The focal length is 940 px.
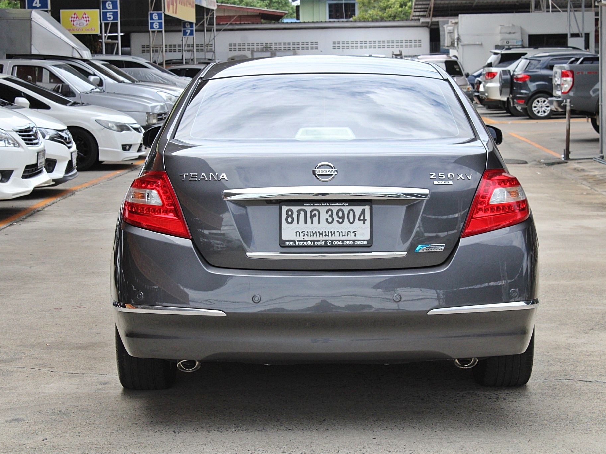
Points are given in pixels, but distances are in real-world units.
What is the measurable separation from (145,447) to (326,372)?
1214 mm

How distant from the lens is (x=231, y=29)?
56146mm

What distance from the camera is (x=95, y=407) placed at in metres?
4.15

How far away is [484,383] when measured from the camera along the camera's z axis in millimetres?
4350

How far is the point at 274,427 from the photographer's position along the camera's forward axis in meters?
3.86

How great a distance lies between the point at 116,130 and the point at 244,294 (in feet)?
37.8

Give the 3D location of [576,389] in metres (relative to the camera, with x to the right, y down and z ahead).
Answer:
(1.26, 0.75, 4.33)

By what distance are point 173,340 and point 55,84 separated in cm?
1404

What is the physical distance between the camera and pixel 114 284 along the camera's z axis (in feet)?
12.5

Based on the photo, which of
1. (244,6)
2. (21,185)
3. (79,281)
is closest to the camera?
(79,281)

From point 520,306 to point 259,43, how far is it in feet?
178

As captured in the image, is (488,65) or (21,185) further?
(488,65)

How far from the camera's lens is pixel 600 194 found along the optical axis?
37.8 feet

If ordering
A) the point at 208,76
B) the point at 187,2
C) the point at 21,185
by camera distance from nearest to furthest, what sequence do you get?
the point at 208,76 → the point at 21,185 → the point at 187,2

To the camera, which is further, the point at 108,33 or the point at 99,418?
the point at 108,33

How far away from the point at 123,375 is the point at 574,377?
2.13 m

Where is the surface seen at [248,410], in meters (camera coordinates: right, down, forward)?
(-0.24, 0.80, 4.07)

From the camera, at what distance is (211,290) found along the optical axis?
355 centimetres

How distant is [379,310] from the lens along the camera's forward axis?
11.5 ft

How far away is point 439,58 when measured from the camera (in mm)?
31980

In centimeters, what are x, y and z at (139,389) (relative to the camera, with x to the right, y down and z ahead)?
(-75, 75, 431)

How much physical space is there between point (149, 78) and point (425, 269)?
2299 cm

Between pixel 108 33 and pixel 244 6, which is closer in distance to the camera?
pixel 108 33
